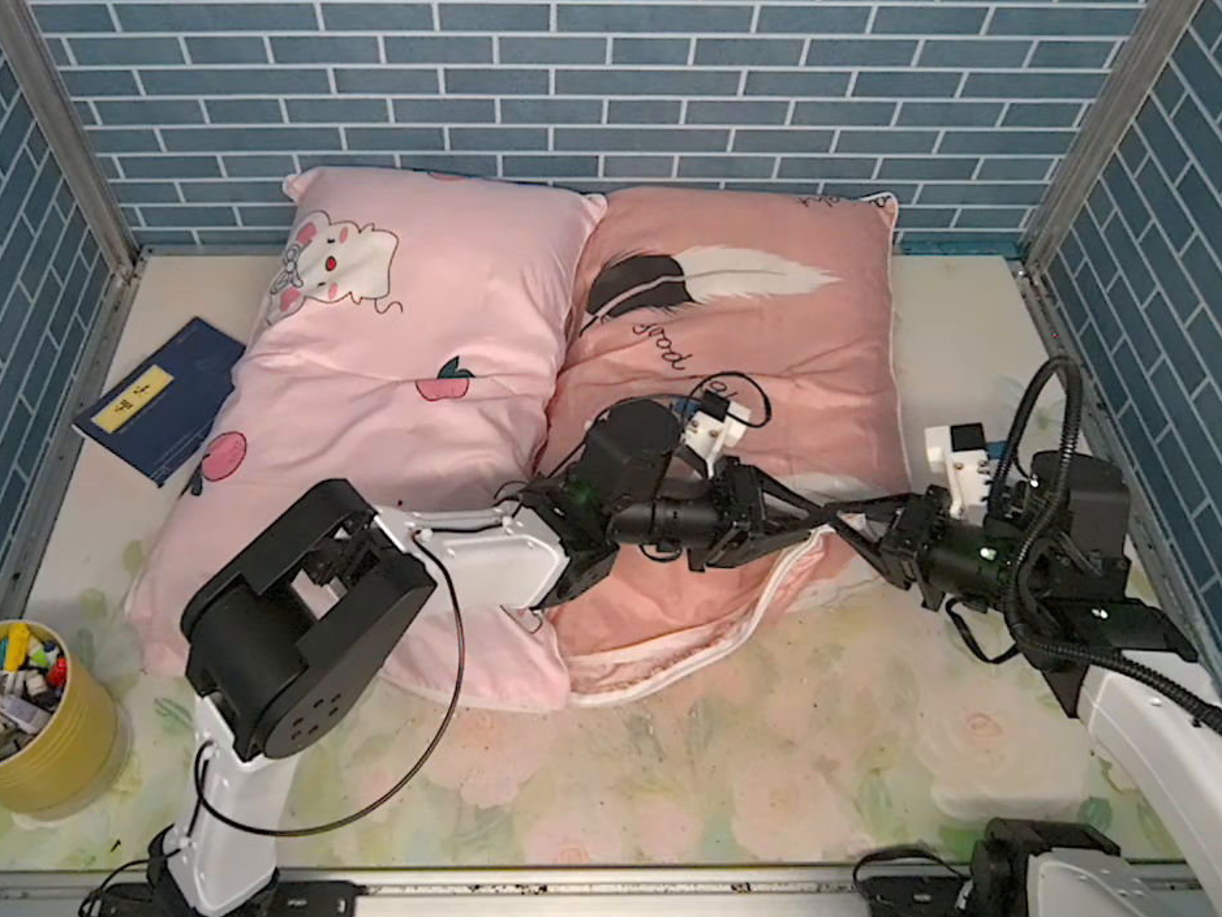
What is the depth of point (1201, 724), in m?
0.530
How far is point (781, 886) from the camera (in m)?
0.787
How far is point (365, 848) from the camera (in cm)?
79.7
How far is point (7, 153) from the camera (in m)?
1.013
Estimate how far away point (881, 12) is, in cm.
101.5
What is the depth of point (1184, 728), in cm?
53.0
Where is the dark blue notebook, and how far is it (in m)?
(164, 408), 1.075 m
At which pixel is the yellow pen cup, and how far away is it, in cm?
(1, 714), 73.8 cm
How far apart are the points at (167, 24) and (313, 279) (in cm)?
31.1
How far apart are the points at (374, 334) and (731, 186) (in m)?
0.493
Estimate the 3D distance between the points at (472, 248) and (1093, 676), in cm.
70.0
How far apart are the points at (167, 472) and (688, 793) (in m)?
0.612
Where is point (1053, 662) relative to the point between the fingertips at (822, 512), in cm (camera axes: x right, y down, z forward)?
9.0, 5.9, -20.1
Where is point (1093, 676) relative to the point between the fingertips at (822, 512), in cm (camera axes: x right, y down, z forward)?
9.8, 5.7, -23.1
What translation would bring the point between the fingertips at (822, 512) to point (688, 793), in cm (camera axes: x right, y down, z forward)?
-11.3, 24.2, 0.6
